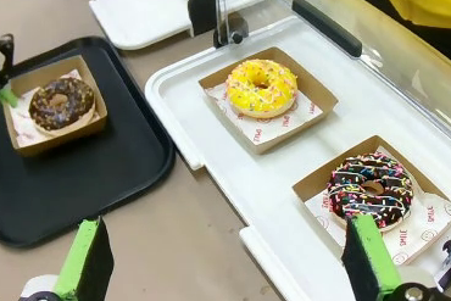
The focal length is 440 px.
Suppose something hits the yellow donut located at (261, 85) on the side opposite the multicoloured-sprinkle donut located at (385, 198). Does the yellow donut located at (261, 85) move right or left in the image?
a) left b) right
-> b
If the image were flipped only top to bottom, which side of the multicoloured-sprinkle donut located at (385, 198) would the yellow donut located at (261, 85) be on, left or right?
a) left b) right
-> a
